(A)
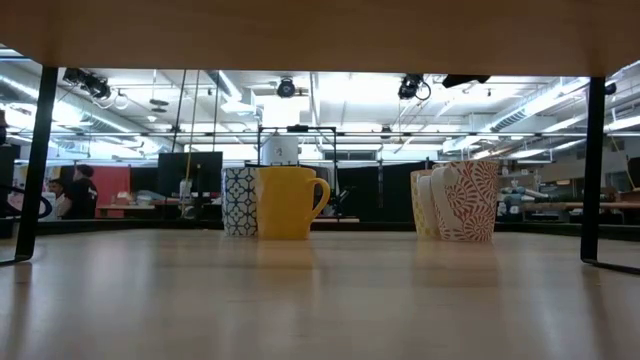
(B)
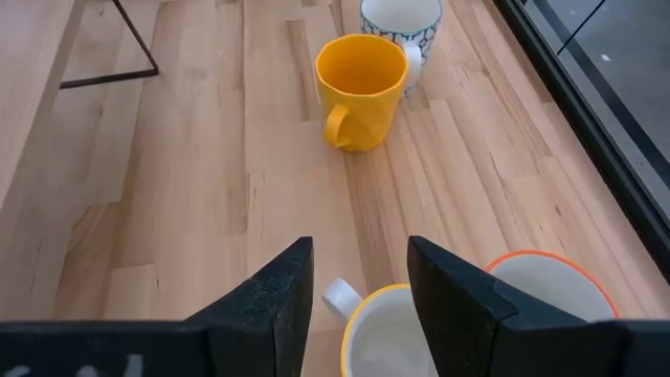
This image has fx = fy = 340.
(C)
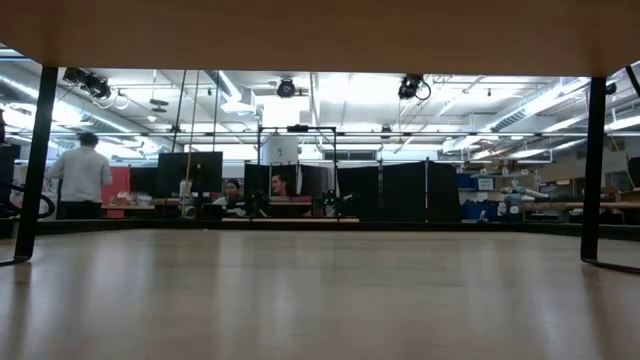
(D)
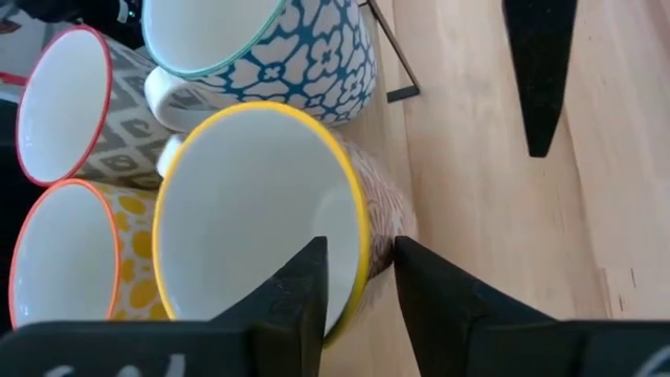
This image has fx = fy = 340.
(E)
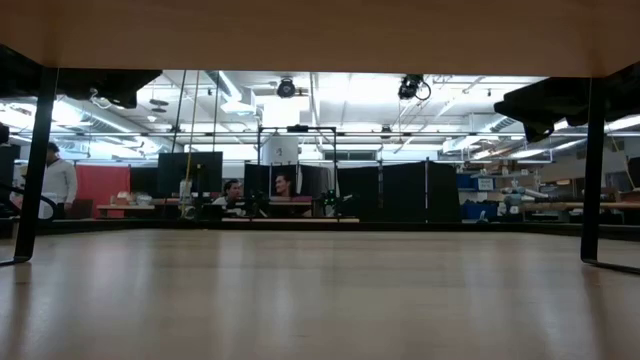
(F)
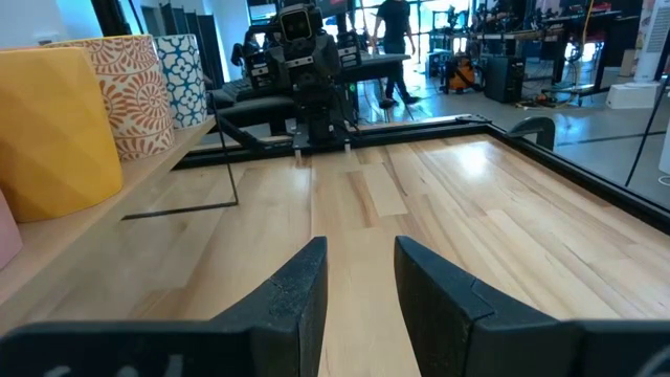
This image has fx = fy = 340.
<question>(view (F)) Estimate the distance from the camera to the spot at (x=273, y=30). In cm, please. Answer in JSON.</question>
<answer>{"result_cm": 55}</answer>
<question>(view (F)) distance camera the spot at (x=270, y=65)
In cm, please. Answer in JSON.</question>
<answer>{"result_cm": 53}</answer>
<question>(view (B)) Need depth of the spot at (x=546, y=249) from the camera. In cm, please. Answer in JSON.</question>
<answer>{"result_cm": 34}</answer>
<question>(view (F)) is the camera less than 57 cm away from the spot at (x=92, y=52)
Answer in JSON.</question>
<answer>{"result": true}</answer>
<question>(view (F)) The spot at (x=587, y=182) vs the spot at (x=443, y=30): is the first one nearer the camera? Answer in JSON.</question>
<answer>{"result": true}</answer>
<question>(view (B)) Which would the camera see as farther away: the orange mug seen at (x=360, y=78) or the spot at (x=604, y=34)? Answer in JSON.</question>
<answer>{"result": "spot at (x=604, y=34)"}</answer>
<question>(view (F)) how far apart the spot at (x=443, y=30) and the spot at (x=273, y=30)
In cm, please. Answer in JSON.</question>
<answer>{"result_cm": 443}</answer>
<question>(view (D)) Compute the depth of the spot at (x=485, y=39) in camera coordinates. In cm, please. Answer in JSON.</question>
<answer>{"result_cm": 33}</answer>
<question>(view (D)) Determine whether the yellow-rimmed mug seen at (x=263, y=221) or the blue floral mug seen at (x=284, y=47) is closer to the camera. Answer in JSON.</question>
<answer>{"result": "blue floral mug"}</answer>
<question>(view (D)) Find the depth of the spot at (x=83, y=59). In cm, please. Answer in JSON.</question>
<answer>{"result_cm": 17}</answer>
